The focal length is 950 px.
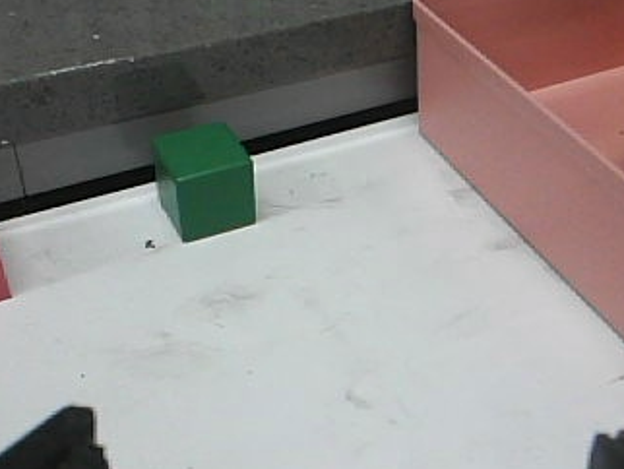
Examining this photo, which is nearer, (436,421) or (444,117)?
(436,421)

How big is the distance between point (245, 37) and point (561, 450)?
1.018 feet

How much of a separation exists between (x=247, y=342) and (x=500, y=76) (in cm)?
20.9

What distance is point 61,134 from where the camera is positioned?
23.34 inches

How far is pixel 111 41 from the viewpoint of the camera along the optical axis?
58.4 cm

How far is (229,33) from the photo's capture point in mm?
594

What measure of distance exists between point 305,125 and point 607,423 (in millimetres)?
301

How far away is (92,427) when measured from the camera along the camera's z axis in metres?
0.107

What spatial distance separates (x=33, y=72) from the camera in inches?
21.95

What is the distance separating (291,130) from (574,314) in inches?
9.48

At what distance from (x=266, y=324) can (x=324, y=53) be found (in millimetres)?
195

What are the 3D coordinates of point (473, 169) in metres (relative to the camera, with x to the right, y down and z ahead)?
(0.105, -0.042, 0.614)

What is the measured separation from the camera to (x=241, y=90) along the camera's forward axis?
0.620m

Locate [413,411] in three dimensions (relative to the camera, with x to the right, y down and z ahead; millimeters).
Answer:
(53, 92, 487)

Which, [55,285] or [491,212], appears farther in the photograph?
[491,212]

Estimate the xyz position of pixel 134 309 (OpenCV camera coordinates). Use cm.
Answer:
(-10.0, 4.3, 54.6)

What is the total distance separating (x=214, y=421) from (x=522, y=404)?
0.524ft

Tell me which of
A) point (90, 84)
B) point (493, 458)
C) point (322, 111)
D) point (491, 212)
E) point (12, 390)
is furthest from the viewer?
point (322, 111)

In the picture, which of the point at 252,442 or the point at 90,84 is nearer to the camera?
the point at 252,442

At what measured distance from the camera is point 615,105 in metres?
0.703

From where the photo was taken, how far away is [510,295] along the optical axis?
21.65 inches

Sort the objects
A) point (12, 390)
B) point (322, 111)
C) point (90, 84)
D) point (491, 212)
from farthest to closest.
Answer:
point (322, 111) > point (491, 212) > point (90, 84) > point (12, 390)

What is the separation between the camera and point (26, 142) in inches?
22.84
